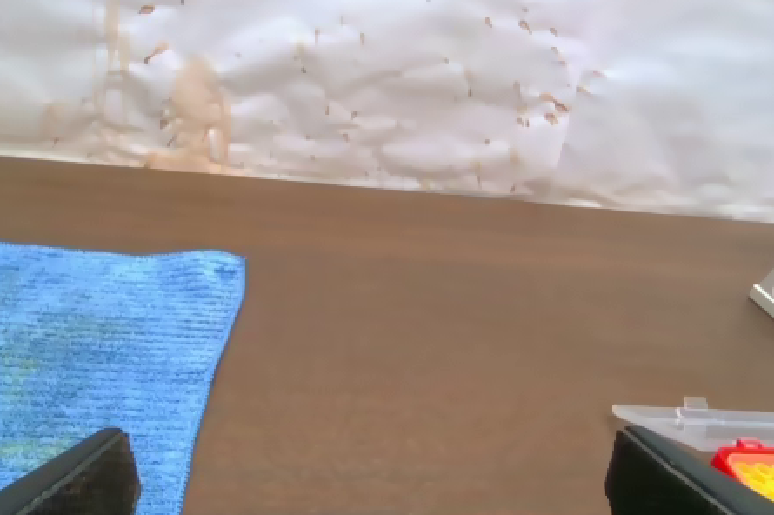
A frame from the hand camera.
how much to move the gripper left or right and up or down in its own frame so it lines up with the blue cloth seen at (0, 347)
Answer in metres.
It's 0.229 metres left and 0.127 metres down in the gripper's frame.
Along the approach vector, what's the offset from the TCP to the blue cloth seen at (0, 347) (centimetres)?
Still 19.3 centimetres.
